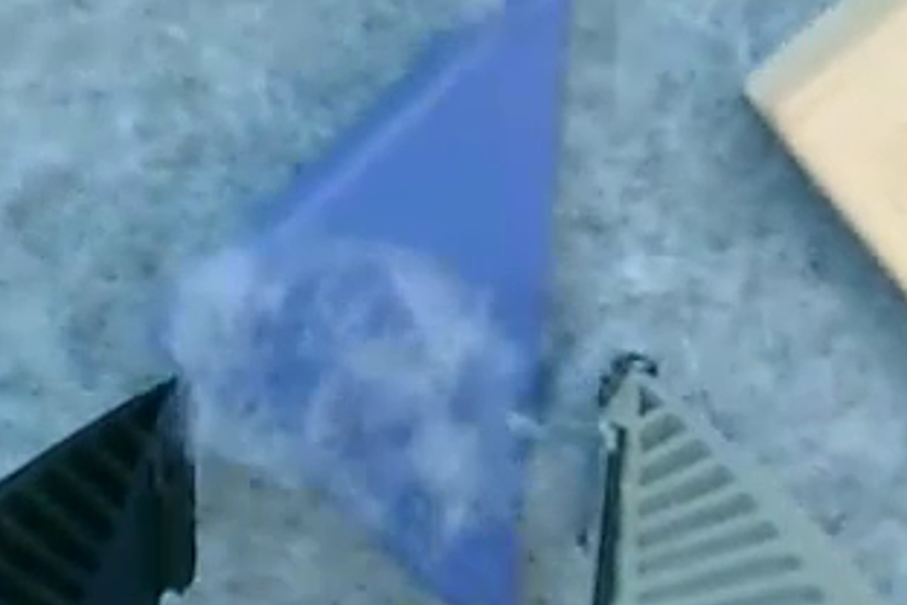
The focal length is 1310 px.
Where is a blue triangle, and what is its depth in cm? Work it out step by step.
Pixel: (420, 222)
Edges: (199, 267), (543, 298)
Size in the image = sqrt((543 - 199)^2 + (298 - 267)^2) = 345 px
True size ≈ 3.1 cm
Distance = focal length * true size / size in the image = 1310 * 3.1 / 345 = 11.8 cm
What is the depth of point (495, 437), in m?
0.119
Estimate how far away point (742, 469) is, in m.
0.105
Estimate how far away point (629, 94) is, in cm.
11.3
